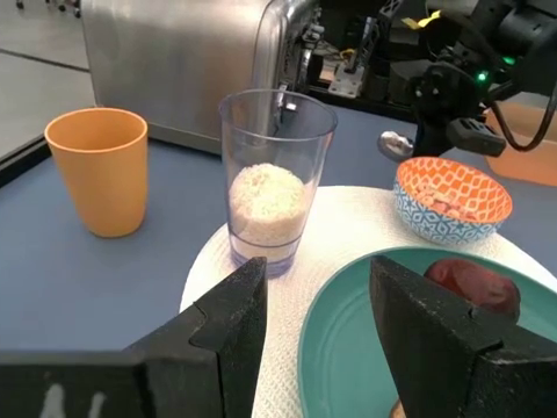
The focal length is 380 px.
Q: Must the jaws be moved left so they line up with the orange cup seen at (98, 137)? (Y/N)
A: Y
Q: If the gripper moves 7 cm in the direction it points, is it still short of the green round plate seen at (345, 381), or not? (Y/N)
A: Y
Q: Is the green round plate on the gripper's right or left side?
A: right
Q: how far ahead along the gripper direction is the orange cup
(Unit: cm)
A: 25.5 cm
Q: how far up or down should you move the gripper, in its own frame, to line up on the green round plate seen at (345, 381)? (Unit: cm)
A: down 14.5 cm
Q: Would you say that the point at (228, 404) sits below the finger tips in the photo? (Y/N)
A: Y
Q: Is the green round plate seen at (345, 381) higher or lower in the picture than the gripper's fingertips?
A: lower
